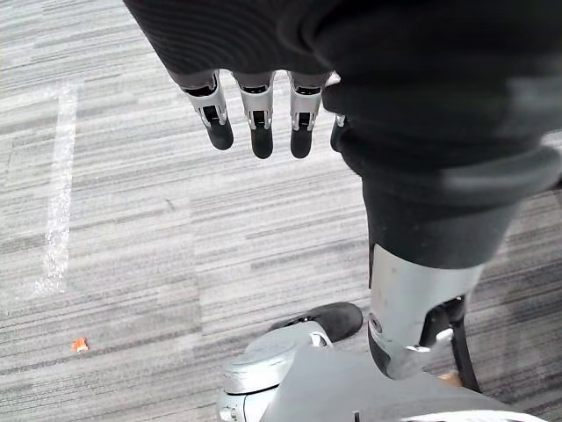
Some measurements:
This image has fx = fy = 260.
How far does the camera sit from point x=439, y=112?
about 5.2 centimetres

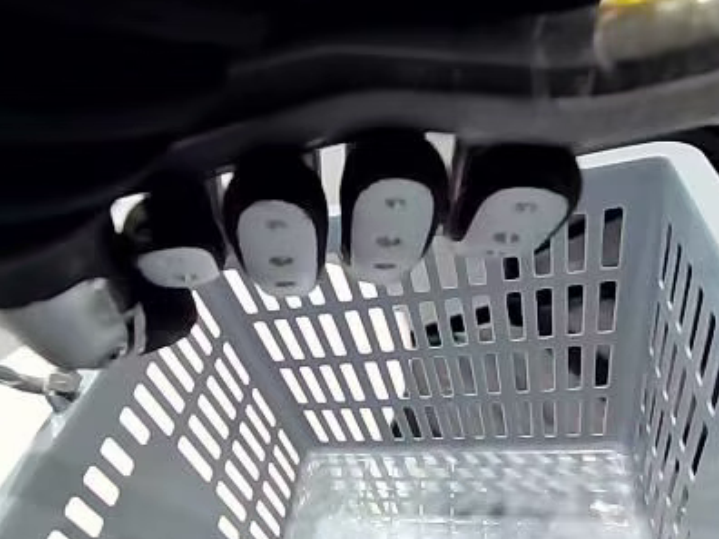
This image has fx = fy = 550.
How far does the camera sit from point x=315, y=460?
about 39.2 centimetres

